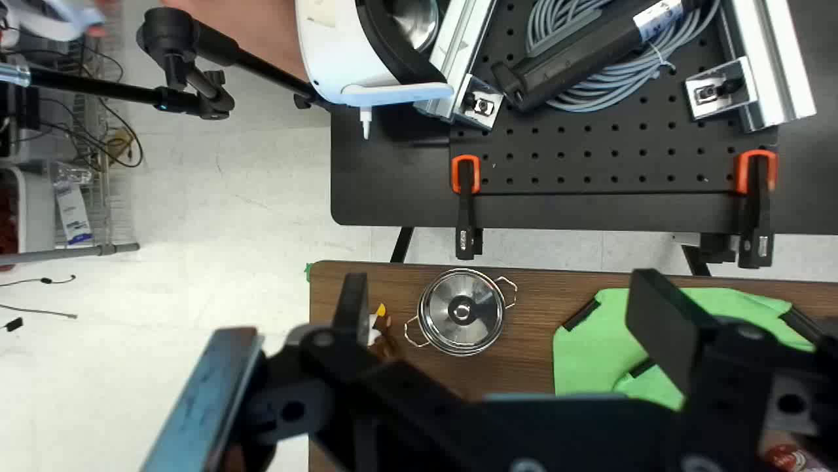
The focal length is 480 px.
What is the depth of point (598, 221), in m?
0.493
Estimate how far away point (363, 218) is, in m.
0.555
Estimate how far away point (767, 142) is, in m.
0.455
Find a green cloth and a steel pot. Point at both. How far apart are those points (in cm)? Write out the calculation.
Green cloth: at (598, 351), depth: about 55.9 cm
Steel pot: at (461, 309), depth: about 55.2 cm
Gap in the image plane: about 16.7 cm
Depth gap = 55.9 - 55.2 = 0.7 cm
Straight-line distance = sqrt(gap in the image plane^2 + depth gap^2) = sqrt(16.7^2 + 0.7^2) = 16.7 cm
